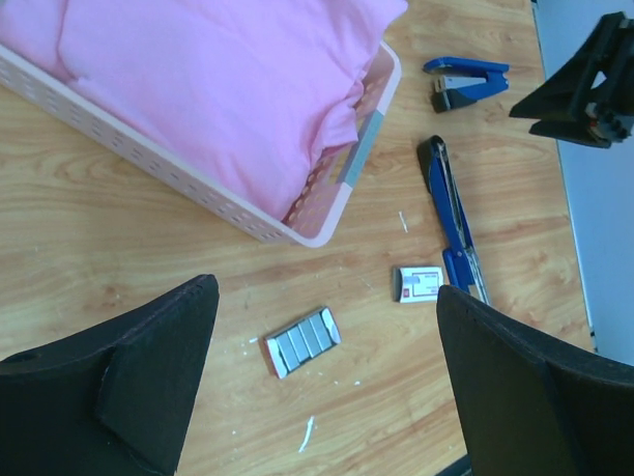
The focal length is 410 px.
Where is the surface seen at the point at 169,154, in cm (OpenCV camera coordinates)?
(-9.5, -5.4, 26.2)

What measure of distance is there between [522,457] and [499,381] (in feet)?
0.054

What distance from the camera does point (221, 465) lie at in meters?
0.339

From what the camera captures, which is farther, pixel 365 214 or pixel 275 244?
pixel 365 214

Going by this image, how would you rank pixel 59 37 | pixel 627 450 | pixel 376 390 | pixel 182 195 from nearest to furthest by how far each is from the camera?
pixel 627 450 < pixel 59 37 < pixel 182 195 < pixel 376 390

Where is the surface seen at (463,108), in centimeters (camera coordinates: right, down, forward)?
(20.2, -17.8, 55.1)

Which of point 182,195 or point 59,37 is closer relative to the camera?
point 59,37

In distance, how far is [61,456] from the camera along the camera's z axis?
0.225ft

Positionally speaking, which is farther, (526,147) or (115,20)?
(526,147)

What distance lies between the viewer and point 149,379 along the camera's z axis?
0.316 feet

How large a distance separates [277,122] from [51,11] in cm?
16.6

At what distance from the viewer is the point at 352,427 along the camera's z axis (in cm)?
40.9

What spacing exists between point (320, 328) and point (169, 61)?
261mm

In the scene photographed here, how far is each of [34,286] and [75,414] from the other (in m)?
0.271

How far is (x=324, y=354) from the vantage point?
1.315 ft

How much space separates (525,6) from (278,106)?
22.46 inches

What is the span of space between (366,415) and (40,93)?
393mm

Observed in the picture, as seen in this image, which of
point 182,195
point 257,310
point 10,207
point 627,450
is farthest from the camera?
point 257,310

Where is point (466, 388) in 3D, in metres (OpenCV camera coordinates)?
(0.043, 0.044, 0.115)

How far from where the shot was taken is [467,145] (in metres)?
0.548

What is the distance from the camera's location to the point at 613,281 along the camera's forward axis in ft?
2.325

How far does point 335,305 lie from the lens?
0.414 meters

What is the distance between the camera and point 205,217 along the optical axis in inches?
13.98
